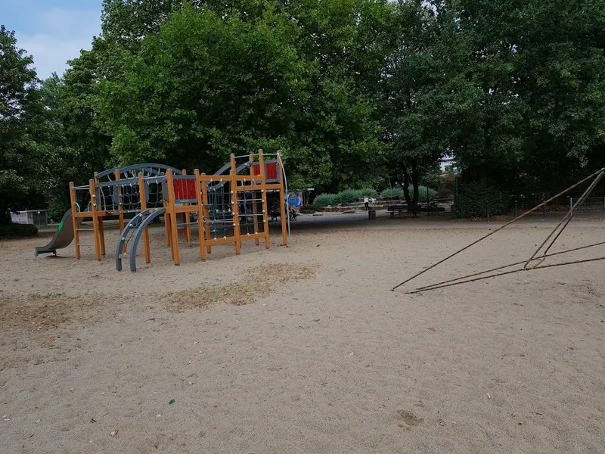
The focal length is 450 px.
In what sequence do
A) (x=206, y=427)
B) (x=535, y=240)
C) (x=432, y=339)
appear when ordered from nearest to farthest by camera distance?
(x=206, y=427), (x=432, y=339), (x=535, y=240)

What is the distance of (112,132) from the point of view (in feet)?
53.7

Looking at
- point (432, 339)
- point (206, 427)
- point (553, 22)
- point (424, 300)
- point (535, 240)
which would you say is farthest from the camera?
point (553, 22)

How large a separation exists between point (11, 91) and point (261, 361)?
22107 mm

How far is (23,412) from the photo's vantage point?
10.8 feet

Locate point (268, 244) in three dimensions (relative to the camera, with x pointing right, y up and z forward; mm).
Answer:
(-971, -480, 12766)

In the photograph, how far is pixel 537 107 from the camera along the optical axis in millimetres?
17141

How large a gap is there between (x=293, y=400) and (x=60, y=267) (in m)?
9.55

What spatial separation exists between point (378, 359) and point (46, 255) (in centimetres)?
1283

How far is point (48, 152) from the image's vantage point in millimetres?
19906

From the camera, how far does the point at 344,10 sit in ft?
58.9

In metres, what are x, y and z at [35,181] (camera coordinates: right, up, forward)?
(-11.60, 1.95, 19.64)

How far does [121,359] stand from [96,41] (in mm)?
21390

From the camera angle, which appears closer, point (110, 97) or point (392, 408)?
point (392, 408)

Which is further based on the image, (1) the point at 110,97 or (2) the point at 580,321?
(1) the point at 110,97

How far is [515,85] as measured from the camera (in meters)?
18.0

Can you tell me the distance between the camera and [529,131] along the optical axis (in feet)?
60.6

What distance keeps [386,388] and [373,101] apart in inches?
695

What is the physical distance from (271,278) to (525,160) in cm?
1703

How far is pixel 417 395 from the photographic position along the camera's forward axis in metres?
3.26

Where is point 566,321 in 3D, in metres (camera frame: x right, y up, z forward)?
(2.87, -1.02, 4.92)

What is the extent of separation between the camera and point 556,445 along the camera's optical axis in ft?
8.48

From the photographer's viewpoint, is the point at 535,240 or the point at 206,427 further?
the point at 535,240
